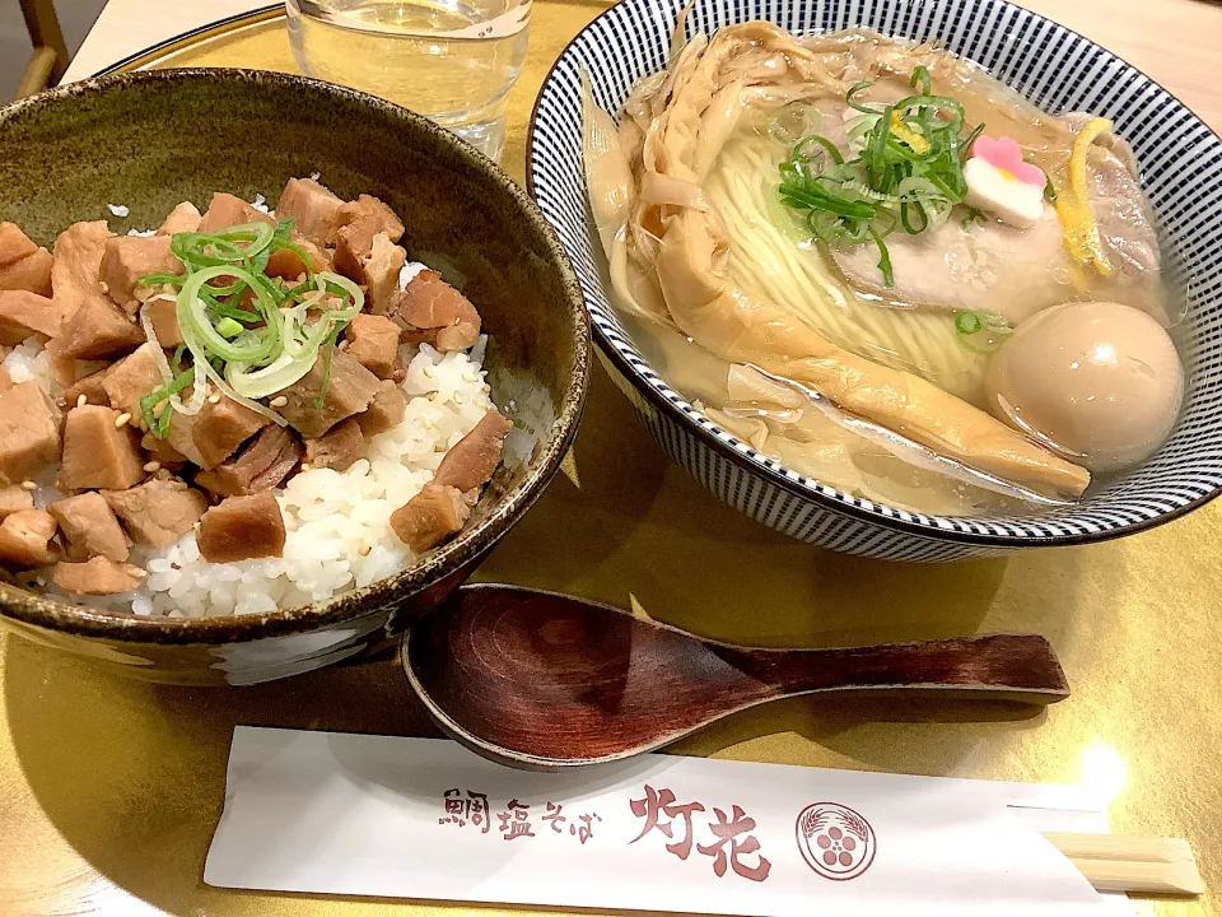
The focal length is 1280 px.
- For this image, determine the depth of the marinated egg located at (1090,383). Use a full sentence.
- Seen from the camera, the marinated egg located at (1090,383) lies at a depth of 332 millimeters.
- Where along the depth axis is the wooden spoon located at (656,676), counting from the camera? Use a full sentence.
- By my estimate, the wooden spoon located at (656,676) is 303 millimeters from the camera.
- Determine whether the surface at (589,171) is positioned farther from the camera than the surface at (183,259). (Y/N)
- Y.
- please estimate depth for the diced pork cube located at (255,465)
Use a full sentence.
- The estimated depth of the diced pork cube located at (255,465) from the camera is 275 millimeters.
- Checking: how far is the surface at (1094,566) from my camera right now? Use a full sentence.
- The surface at (1094,566) appears at a camera distance of 345 millimeters.
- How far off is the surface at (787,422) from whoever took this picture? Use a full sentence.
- The camera sees the surface at (787,422) at a depth of 334 millimeters.
